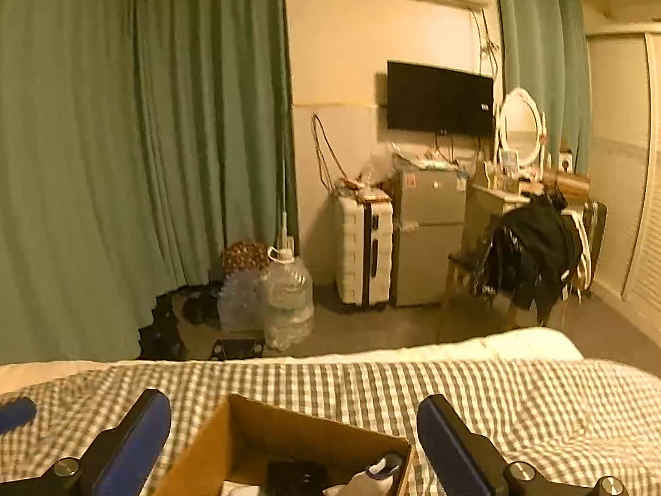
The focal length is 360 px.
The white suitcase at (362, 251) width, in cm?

28.7 centimetres

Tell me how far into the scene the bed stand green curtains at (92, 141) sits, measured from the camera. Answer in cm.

130.6 centimetres

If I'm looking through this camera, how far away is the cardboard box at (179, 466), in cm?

30.7 centimetres

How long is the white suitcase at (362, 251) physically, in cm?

63.9 centimetres

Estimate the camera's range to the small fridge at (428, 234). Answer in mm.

1801 millimetres

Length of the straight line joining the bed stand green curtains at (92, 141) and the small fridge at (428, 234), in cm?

172.5 centimetres

